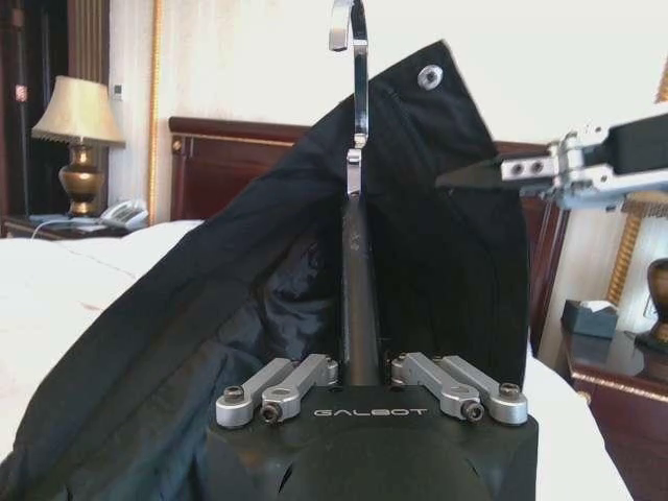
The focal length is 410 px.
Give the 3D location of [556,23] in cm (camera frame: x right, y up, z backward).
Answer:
(79.9, 84.2, -147.7)

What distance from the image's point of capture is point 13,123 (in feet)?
9.719

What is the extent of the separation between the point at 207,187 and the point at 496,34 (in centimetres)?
151.1

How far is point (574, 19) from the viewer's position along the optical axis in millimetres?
1454

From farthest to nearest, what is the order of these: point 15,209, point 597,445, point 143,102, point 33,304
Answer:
point 15,209 > point 143,102 > point 33,304 > point 597,445

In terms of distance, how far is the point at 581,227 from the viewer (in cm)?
152.1

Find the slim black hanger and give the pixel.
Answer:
(355, 267)

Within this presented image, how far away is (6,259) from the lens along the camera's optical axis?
133.3cm

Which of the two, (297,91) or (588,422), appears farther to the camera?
(297,91)

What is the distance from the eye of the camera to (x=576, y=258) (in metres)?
1.537

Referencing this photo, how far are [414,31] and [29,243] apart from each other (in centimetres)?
163.7

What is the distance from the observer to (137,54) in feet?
7.575

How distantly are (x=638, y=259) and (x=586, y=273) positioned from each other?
0.557 ft

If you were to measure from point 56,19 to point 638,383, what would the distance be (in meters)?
4.024

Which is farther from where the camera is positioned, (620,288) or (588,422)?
(620,288)

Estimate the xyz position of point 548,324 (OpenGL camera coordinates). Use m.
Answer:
(0.817, -0.263, -1.576)

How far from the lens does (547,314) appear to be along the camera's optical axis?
1579 millimetres

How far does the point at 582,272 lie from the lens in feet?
5.034
